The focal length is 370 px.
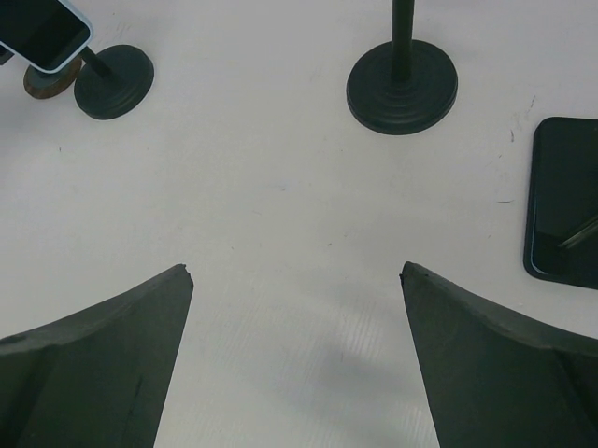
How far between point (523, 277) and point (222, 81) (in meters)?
0.389

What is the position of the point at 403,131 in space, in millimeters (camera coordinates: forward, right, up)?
(366, 104, 99)

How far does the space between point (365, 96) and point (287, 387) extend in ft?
0.965

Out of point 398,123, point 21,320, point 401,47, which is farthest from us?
point 21,320

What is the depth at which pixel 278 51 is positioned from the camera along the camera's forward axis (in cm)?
44.5

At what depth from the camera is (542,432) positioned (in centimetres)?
6.7

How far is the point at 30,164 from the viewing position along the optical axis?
1.568 ft

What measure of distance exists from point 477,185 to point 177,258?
0.305m

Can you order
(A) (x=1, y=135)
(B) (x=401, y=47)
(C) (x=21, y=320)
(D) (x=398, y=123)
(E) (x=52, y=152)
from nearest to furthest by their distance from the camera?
1. (B) (x=401, y=47)
2. (D) (x=398, y=123)
3. (C) (x=21, y=320)
4. (E) (x=52, y=152)
5. (A) (x=1, y=135)

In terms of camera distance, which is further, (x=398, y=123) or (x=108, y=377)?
(x=398, y=123)

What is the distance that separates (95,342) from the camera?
0.264 ft

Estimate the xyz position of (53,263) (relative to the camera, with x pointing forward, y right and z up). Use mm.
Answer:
(415, -283, -40)

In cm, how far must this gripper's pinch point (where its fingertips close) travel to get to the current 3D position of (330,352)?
19.0

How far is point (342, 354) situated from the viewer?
1.023 ft

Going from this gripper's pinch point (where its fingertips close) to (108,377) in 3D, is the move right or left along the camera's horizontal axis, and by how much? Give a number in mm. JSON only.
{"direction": "left", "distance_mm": 44}

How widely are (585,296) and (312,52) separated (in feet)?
1.209

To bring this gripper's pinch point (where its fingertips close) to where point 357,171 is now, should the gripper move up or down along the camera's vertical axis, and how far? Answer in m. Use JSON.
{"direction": "up", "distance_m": 0.076}

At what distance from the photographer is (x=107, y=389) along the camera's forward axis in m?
0.085

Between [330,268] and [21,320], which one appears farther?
[21,320]

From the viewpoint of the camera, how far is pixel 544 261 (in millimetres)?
291

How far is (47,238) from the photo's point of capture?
43.0cm

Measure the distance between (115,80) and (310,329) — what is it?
1.322 feet

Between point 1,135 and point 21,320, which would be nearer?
point 21,320

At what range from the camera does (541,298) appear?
29.2 cm

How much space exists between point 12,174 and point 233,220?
1.094 ft

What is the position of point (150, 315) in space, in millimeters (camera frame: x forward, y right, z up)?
(109, -45, -26)

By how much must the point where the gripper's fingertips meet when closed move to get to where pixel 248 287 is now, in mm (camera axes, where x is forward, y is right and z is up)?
(203, -49, -39)
